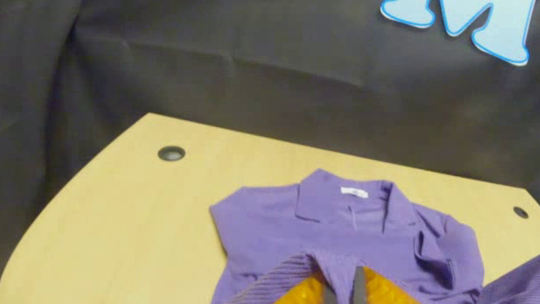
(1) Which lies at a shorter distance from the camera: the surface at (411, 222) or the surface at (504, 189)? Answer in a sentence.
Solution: It looks like the surface at (411, 222) is nearer.
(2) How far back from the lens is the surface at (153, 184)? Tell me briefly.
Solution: 0.492 metres, roughly.
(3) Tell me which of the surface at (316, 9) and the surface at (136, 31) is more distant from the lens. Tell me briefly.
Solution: Looks like the surface at (136, 31).
